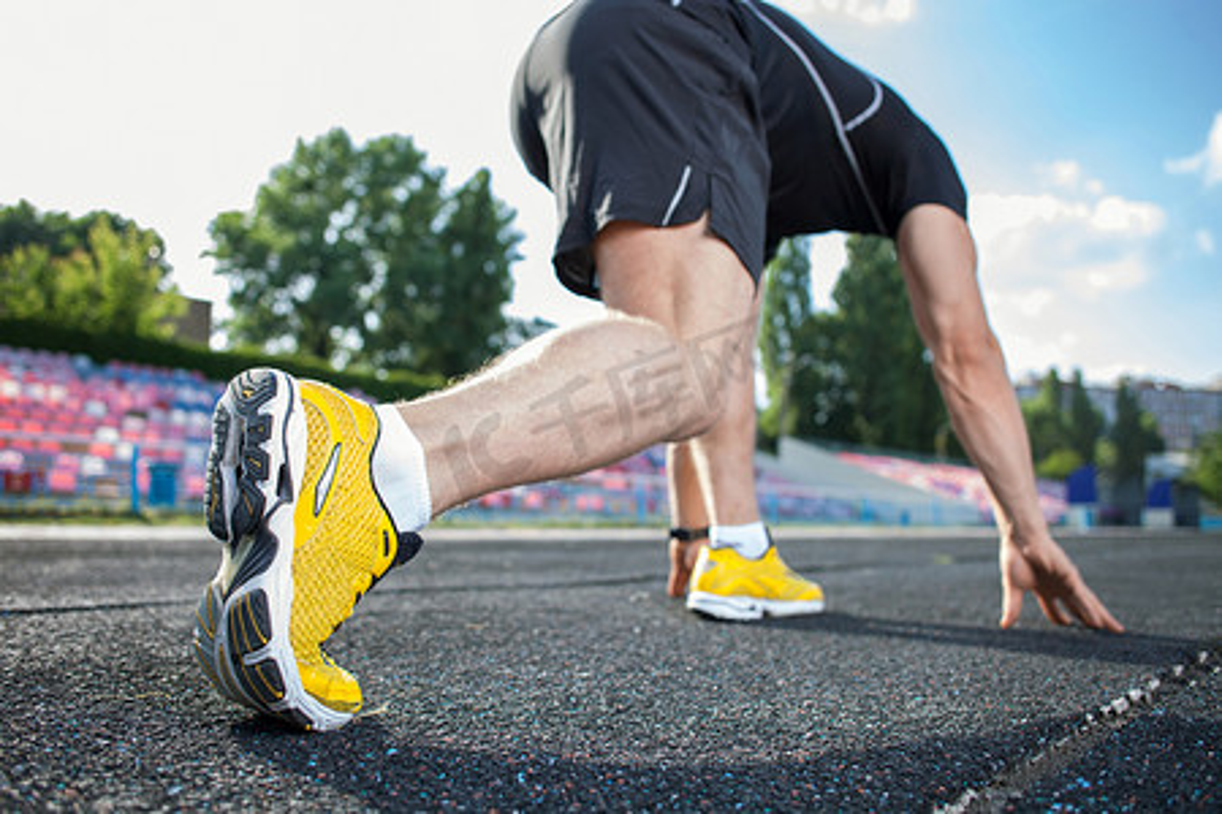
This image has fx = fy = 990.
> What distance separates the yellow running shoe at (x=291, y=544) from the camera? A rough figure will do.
82 centimeters from the camera.
